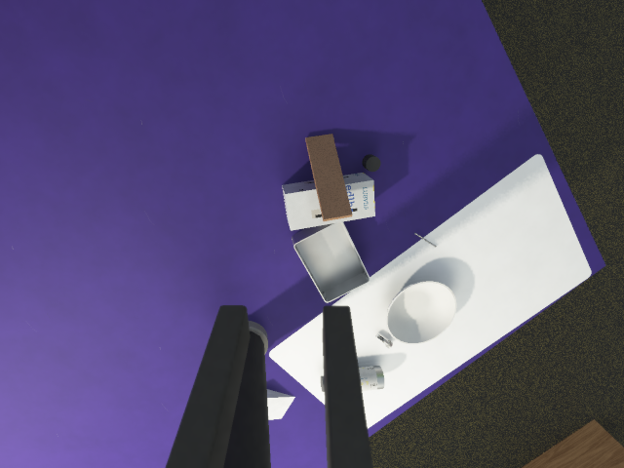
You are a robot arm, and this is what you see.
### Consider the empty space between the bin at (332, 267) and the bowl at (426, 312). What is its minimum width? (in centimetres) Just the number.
6

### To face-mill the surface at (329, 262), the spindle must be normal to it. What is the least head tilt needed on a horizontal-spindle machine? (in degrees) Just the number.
90

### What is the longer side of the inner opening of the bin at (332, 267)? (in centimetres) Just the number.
13

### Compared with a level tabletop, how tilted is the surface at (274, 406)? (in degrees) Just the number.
19

